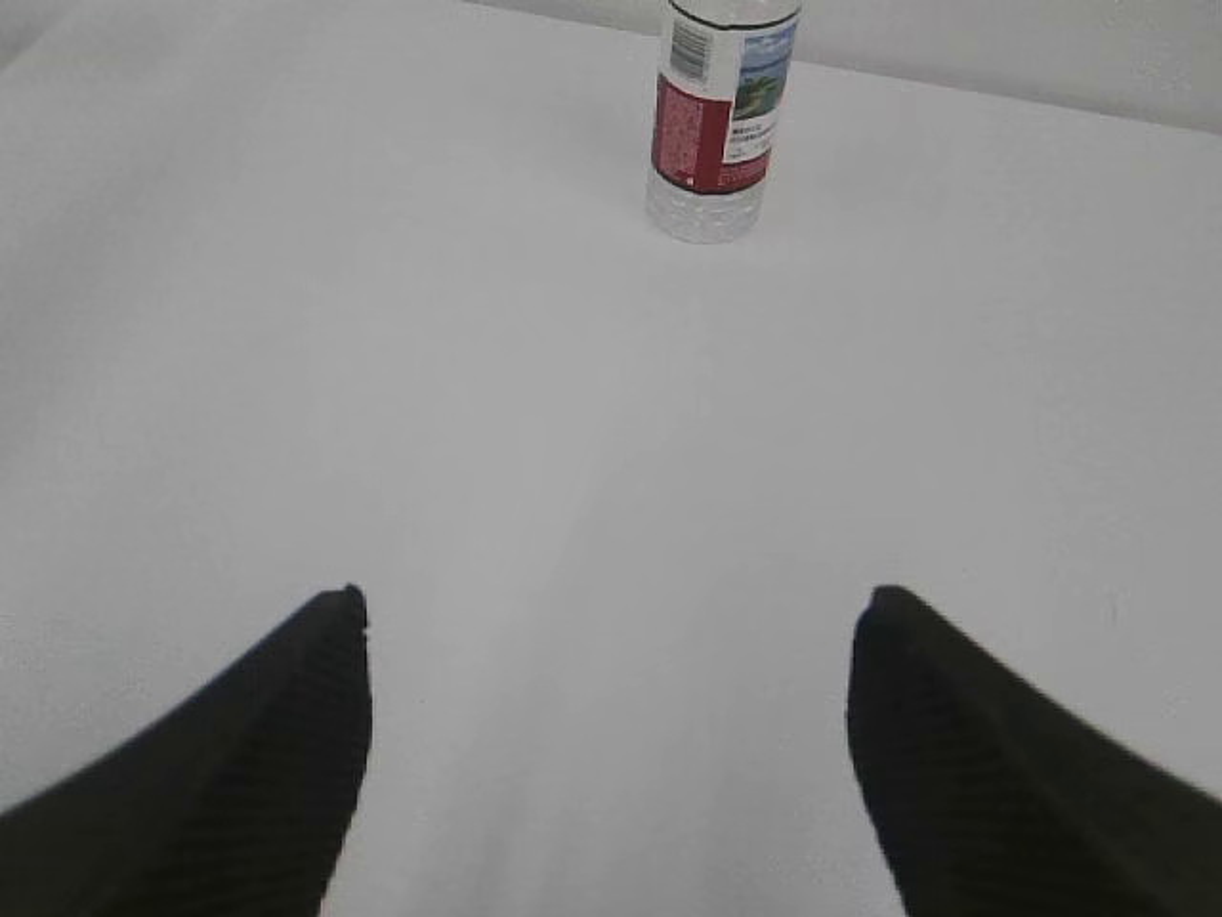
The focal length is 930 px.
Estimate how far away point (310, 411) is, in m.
0.41
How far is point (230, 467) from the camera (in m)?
0.39
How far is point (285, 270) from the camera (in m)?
0.47
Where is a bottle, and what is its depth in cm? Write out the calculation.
Position in the image: (728, 48)
Edges: (655, 113), (775, 123)
Size in the image = √((775 - 655)² + (123 - 113)²) = 120 px
Real size ≈ 5.8 cm
Depth = focal length · real size / size in the image = 930 · 5.8 / 120 = 45.0 cm
